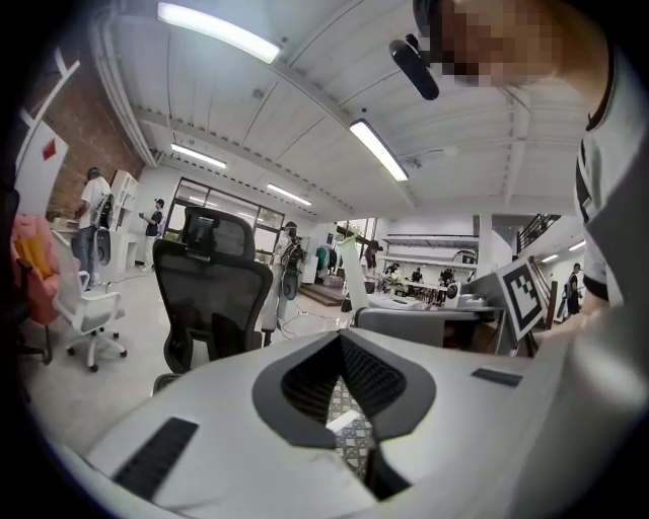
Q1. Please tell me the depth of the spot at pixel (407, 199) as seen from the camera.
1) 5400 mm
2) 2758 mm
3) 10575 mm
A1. 2

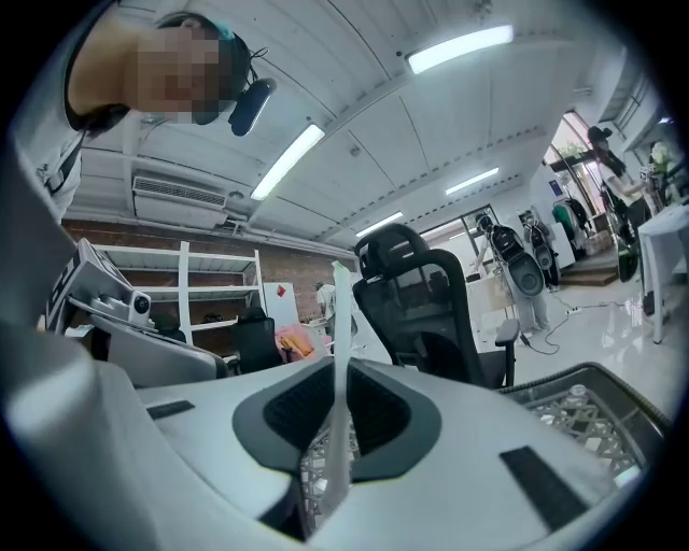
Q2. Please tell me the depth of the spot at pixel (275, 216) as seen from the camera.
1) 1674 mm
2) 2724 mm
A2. 2

